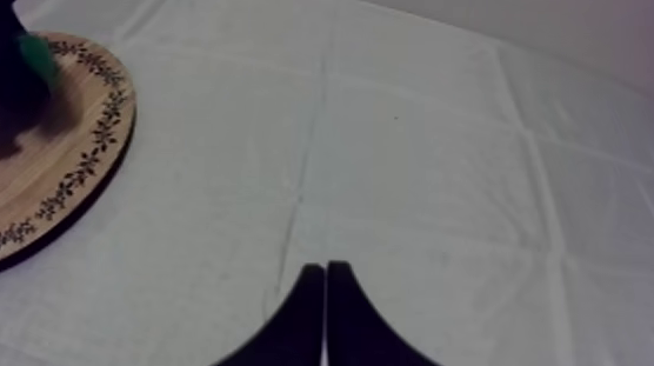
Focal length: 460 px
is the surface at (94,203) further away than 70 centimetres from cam Nope.
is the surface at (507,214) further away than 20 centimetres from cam Yep.
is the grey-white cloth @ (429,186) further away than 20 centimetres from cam Yep.
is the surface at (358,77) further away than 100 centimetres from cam Nope.
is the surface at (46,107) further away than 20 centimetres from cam Yep.
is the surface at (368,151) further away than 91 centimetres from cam Nope.
